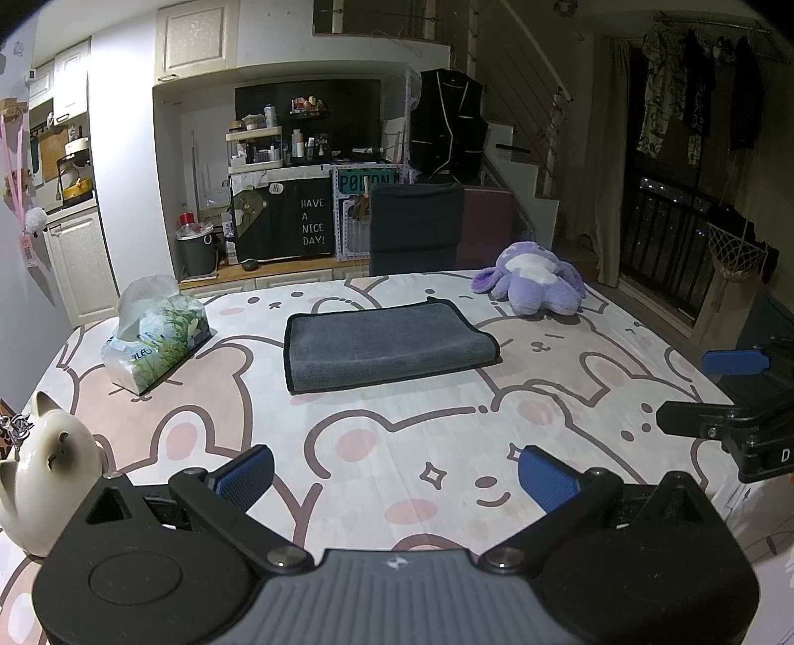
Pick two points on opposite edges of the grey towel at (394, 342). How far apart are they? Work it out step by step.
Actual size ≈ 30.2 cm
Edge pixels: (284, 355), (485, 332)
Size in pixels = sqrt((485 - 284)^2 + (355 - 332)^2) = 202 px
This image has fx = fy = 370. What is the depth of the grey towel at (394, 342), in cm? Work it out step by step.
Distance from the camera = focal length * actual size / size in pixels = 370 * 30.2 / 202 = 55.3 cm
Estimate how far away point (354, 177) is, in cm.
194.6
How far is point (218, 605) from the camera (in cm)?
4.4
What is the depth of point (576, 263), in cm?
266.6
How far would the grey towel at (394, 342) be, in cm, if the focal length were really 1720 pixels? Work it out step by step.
Distance from the camera = focal length * actual size / size in pixels = 1720 * 30.2 / 202 = 257.1 cm
